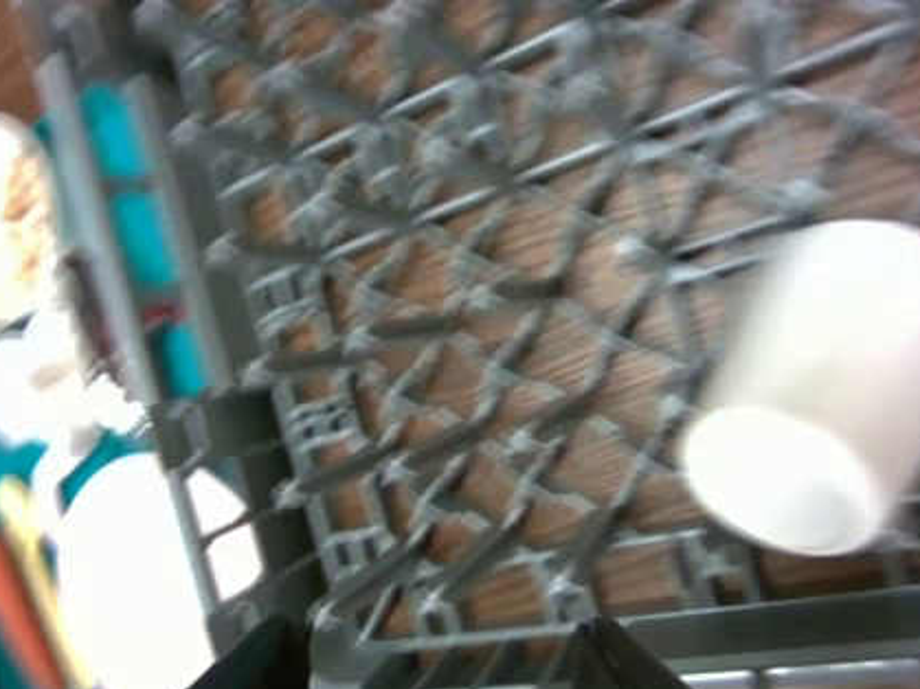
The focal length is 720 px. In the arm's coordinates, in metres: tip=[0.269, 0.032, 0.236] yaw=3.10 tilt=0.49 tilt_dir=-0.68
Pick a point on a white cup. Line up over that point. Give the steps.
White cup: at (870, 328)
Spot straight below the gripper: (653, 400)
Offset right in the picture ~ 0.066 m
Offset up in the picture ~ 0.038 m
Picture right, in the arm's axes = (cos(yaw), sin(yaw)) = (cos(3.10), sin(3.10)) = (-0.999, 0.042)
Picture up, in the arm's axes = (-sin(yaw), cos(yaw)) = (-0.042, -0.999)
Move = offset right * picture right + offset up * picture up = 0.066 * (-0.999, 0.042) + 0.038 * (-0.042, -0.999) = (-0.068, -0.035) m
Goal = tip + move = (0.269, 0.032) + (-0.068, -0.035) = (0.201, -0.003) m
Length of the move = sqrt((-0.068)**2 + (-0.035)**2) = 0.076 m
Lined up before the move (within 0.02 m)? 0.076 >= 0.02, so no
